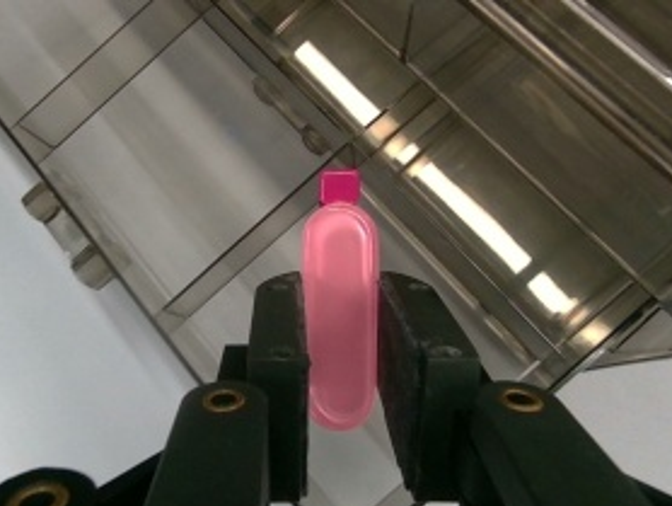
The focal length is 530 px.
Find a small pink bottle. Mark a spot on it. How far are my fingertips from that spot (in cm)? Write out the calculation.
Where the fingertips would meet: pixel (340, 320), depth ≈ 11.2 cm
Small pink bottle: pixel (339, 233), depth ≈ 9.5 cm
Forward = object depth − fingertip depth = 9.5 − 11.2 = -1.7 cm
Right of the fingertips ≈ -0.2 cm
Down from the fingertips ≈ -1.7 cm
Total distance = √(forward² + right² + down²) = √((-1.7)² + (-0.2)² + (-1.7)²) = 2.4 cm
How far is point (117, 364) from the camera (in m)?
0.18
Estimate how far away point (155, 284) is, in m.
0.19
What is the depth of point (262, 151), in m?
0.19
